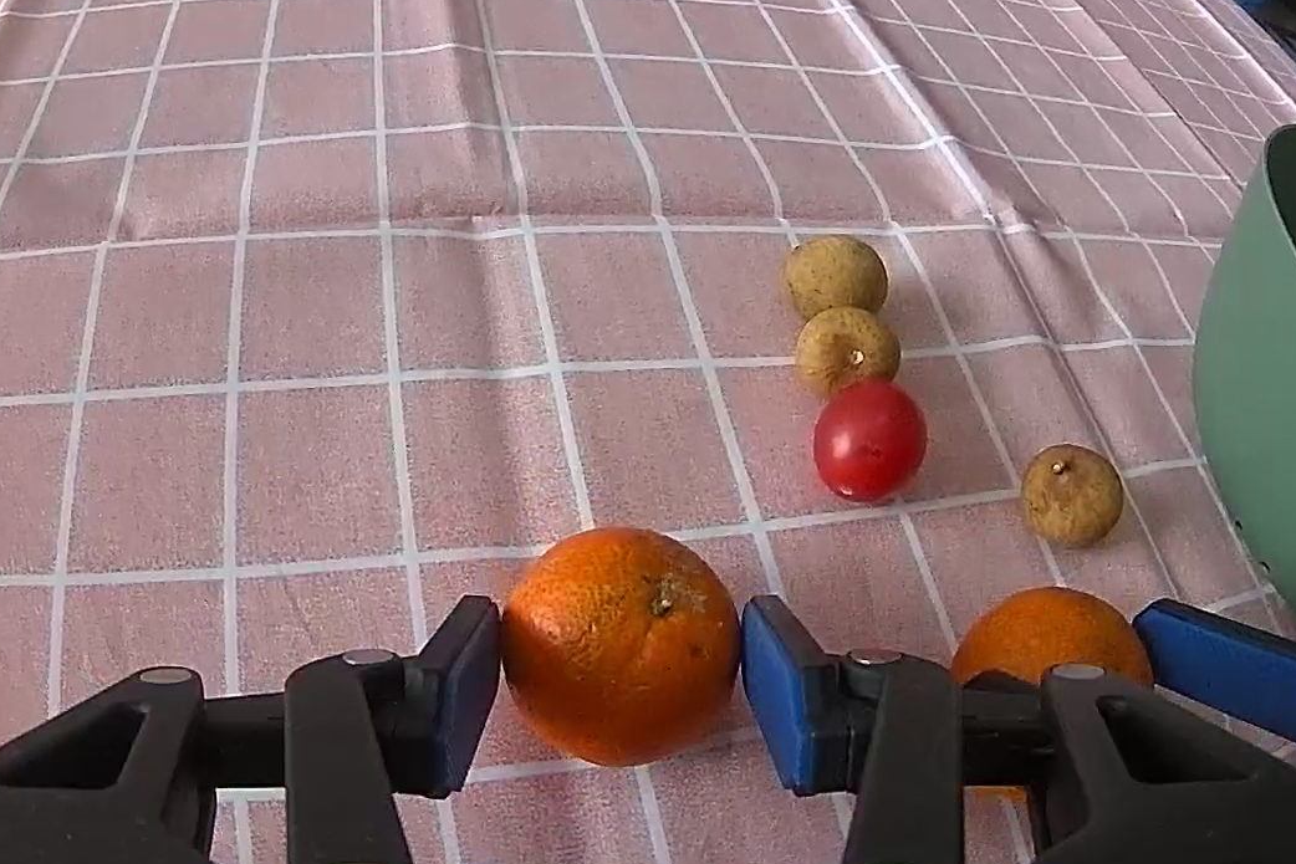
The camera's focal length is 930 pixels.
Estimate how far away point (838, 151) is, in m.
0.305
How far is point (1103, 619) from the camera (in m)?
0.164
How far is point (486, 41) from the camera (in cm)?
30.7
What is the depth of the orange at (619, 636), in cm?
15.0
